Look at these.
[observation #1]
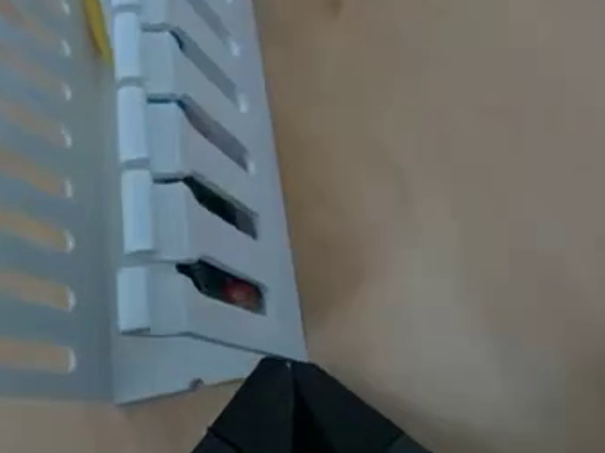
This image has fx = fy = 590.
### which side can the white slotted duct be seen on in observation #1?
left

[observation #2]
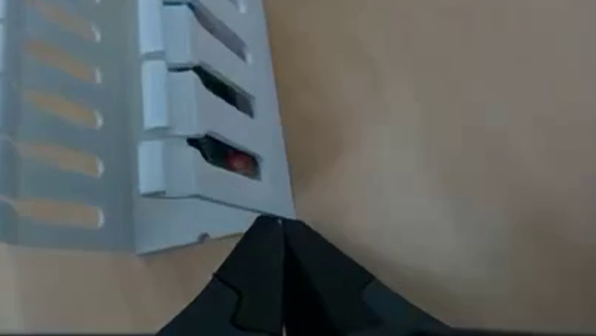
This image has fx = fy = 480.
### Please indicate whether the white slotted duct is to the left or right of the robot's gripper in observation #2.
left

